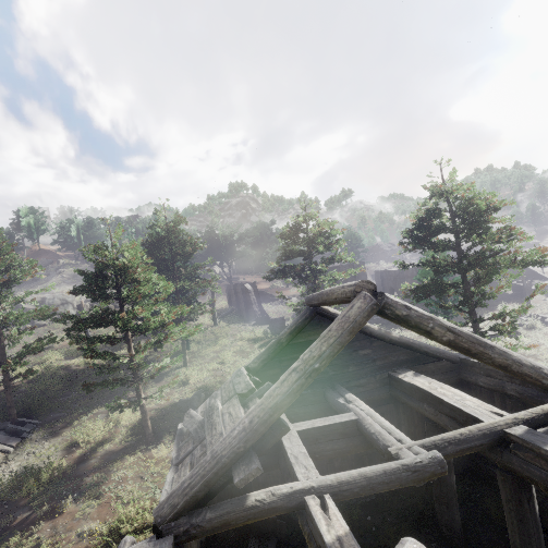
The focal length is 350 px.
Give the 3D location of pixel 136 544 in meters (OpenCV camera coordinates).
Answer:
(-2.09, 4.10, 5.05)

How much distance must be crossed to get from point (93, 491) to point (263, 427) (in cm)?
1033

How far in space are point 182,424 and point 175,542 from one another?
3912mm

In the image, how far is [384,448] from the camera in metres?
6.87

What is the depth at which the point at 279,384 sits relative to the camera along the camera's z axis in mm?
5922

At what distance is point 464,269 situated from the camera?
1610 cm

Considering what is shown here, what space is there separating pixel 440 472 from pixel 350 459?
5519 mm

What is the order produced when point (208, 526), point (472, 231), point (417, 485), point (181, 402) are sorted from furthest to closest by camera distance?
1. point (181, 402)
2. point (472, 231)
3. point (417, 485)
4. point (208, 526)

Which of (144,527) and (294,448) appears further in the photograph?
(144,527)

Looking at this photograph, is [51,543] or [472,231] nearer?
[51,543]

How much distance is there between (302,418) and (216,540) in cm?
430

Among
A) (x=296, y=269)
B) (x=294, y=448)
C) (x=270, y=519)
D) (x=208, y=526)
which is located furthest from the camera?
(x=296, y=269)

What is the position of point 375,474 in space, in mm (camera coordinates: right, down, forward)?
(1699, 3414, 5921)

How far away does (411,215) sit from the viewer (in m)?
18.8

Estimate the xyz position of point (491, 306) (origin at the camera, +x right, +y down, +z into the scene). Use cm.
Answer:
(2390, 373, 3986)

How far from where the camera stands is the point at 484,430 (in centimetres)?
683

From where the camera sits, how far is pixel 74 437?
15759 mm

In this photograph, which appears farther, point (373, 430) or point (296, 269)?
point (296, 269)

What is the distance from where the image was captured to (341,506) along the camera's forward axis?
34.7ft

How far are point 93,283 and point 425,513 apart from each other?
45.2ft

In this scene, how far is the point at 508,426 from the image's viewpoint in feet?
22.6

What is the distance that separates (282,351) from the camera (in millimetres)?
10731

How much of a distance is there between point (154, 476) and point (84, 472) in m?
3.01
